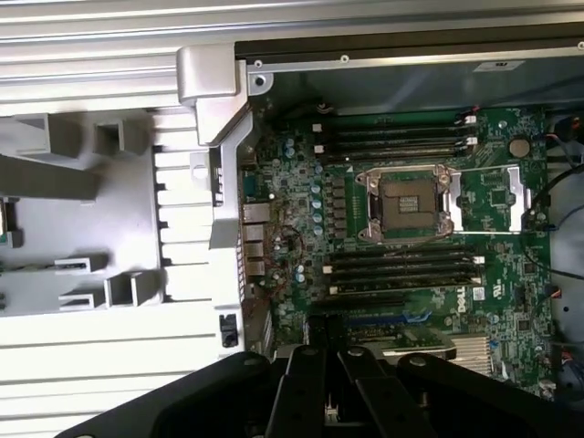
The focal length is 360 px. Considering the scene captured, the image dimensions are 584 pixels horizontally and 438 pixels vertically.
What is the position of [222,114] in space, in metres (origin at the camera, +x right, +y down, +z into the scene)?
(-0.040, -0.063, 0.208)

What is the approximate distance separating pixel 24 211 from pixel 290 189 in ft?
0.905

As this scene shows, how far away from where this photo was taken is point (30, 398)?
38.2 cm

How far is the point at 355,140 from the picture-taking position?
353 mm

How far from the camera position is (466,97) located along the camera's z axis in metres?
0.314

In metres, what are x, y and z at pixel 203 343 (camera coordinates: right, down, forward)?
(-0.092, 0.127, 0.377)

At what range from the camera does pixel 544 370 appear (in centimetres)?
36.3

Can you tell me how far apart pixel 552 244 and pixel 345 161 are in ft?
0.777

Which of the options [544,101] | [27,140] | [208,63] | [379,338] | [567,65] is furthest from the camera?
[27,140]

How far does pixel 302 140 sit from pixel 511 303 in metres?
0.267

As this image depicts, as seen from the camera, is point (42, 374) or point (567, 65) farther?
point (42, 374)

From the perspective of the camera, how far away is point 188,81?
0.673ft

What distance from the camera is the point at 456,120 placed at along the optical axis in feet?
1.145

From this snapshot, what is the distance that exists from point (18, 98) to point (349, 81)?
0.350 metres

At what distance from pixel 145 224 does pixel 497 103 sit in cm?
36.6

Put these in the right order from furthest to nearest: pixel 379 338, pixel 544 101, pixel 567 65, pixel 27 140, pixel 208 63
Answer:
1. pixel 27 140
2. pixel 544 101
3. pixel 379 338
4. pixel 567 65
5. pixel 208 63

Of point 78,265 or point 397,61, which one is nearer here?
point 397,61

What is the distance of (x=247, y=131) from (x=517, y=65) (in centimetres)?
19.3

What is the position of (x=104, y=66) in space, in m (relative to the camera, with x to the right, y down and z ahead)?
(-0.194, -0.163, 0.369)

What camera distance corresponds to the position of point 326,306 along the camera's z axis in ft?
1.175

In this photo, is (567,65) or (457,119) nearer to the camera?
(567,65)

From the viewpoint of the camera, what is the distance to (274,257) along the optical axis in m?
0.356

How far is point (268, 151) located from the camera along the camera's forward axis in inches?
14.03
